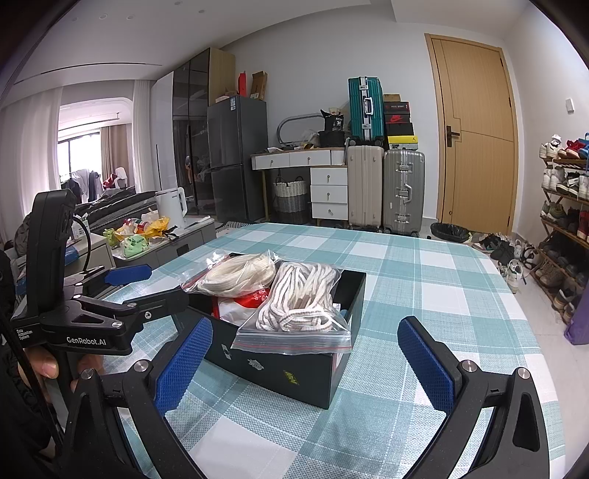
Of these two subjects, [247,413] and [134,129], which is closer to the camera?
[247,413]

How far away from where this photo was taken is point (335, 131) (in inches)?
68.81

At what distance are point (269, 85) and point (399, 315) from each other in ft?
9.361

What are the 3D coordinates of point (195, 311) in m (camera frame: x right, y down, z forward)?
(-0.095, 0.048, 0.175)

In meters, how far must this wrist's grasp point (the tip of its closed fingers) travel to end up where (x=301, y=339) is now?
0.022

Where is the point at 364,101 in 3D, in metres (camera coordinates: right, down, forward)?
(0.481, -1.267, 1.500)

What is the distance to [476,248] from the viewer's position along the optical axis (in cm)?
142.9

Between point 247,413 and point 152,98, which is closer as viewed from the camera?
point 247,413

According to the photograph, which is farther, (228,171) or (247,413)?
(228,171)

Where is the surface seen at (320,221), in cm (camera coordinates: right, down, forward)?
(14.0, -32.6, 214.5)

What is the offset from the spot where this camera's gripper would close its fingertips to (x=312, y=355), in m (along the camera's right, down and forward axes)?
(0.003, 0.027, 0.006)

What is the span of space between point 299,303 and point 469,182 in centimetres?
239.6

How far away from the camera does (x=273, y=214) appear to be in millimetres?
2415

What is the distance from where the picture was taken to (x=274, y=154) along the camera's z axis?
1994 mm

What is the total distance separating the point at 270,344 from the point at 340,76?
254.4cm

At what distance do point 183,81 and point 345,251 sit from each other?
3323mm

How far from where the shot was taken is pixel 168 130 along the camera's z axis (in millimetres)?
2419

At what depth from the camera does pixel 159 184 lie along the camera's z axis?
2.892 metres

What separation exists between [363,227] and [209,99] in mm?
2288

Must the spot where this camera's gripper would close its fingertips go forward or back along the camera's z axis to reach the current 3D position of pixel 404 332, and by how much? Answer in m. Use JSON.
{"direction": "back", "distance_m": 0.041}

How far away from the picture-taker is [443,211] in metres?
1.978

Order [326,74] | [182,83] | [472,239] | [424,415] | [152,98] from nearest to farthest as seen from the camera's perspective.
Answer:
[424,415], [472,239], [326,74], [182,83], [152,98]

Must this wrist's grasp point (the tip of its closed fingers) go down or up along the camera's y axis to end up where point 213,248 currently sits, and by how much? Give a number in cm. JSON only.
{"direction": "up", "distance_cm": 5.3}

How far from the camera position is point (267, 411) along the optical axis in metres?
0.157

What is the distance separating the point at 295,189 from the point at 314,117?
82.5cm

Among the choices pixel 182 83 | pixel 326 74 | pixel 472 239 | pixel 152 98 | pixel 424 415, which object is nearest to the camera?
pixel 424 415

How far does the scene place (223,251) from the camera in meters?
0.498
